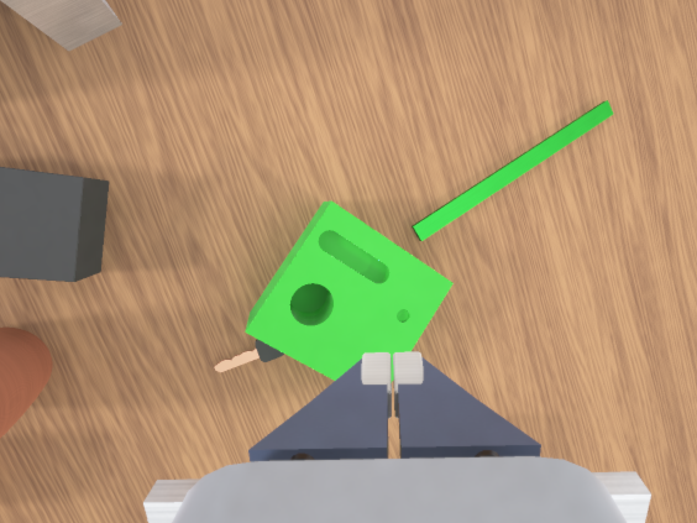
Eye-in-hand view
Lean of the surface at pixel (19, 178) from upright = 90 deg
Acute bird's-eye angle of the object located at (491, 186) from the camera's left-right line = 32 deg
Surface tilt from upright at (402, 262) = 90 deg
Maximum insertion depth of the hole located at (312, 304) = 3 cm
